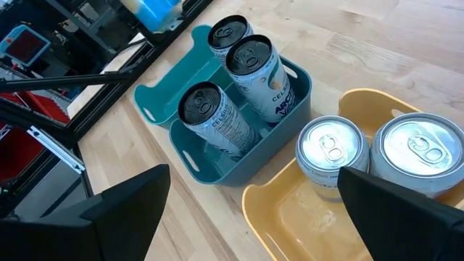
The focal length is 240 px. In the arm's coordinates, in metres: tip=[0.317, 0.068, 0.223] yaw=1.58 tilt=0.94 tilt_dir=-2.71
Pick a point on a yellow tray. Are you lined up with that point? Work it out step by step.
Yellow tray: at (301, 225)
Spot straight below the gripper: (331, 222)
Offset right in the image ≈ -0.036 m
Offset up in the image ≈ -0.003 m
Image right, in the arm's axes = (cos(yaw), sin(yaw)) = (cos(1.58), sin(1.58)) = (-0.009, 1.000)
Image up, in the arm's axes = (-sin(yaw), cos(yaw)) = (-1.000, -0.009)
Move = offset right · image right + offset up · image up = -0.036 · (-0.009, 1.000) + (-0.003) · (-1.000, -0.009) = (0.003, -0.036) m
Target = tip + move = (0.317, 0.068) + (0.003, -0.036) = (0.320, 0.032) m
Distance to move = √(0.003² + (-0.036)²) = 0.036 m
Lined up (within 0.02 m)? 0.036 ≥ 0.02, so no
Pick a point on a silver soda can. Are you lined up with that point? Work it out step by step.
Silver soda can: at (332, 145)
Spot straight below the gripper: (331, 222)
Offset right in the image ≈ 0.026 m
Offset up in the image ≈ 0.052 m
Image right, in the arm's axes = (cos(yaw), sin(yaw)) = (cos(1.58), sin(1.58)) = (-0.009, 1.000)
Image up, in the arm's axes = (-sin(yaw), cos(yaw)) = (-1.000, -0.009)
Move = offset right · image right + offset up · image up = 0.026 · (-0.009, 1.000) + 0.052 · (-1.000, -0.009) = (-0.052, 0.026) m
Target = tip + move = (0.317, 0.068) + (-0.052, 0.026) = (0.265, 0.094) m
Distance to move = √((-0.052)² + 0.026²) = 0.058 m
Lined up (within 0.02 m)? 0.058 ≥ 0.02, so no
